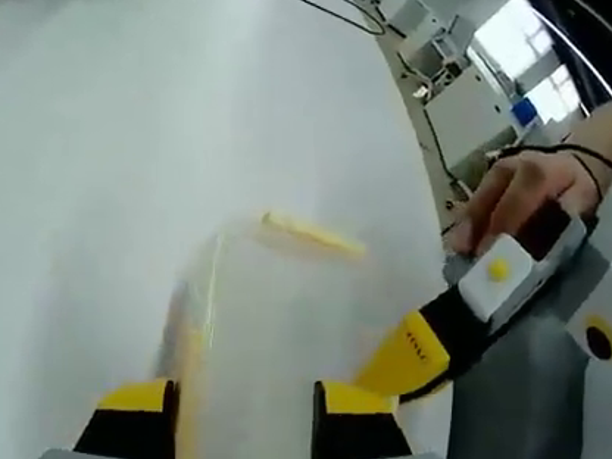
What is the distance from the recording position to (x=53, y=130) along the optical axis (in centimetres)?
16.4

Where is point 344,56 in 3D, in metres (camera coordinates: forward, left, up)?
(0.461, -0.077, 0.285)

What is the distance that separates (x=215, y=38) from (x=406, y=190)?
292 millimetres

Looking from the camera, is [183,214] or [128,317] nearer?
[128,317]

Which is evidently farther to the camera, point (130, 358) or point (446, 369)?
point (130, 358)

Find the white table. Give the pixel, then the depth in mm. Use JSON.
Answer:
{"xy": [44, 171], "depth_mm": 151}

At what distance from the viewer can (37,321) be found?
4.71 inches

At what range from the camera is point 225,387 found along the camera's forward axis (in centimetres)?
17.0

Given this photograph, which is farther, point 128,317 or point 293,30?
point 293,30

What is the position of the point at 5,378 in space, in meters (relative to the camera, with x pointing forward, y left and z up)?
(0.094, 0.159, -0.083)

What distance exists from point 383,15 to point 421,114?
2359 mm

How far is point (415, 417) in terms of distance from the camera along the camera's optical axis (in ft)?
0.816

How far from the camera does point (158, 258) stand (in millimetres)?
178

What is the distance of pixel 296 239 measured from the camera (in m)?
0.246

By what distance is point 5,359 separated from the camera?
0.098 metres

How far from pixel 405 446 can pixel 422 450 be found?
0.839 feet

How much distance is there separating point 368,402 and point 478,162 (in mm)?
2625

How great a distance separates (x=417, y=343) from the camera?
0.099 m
